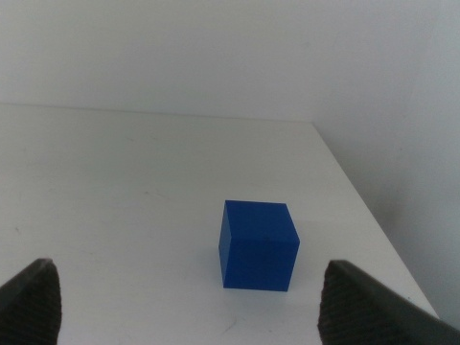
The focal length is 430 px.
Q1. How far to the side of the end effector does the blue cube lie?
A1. Probably 5.7 centimetres right.

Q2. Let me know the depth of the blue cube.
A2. The camera is 31.7 centimetres from the blue cube.

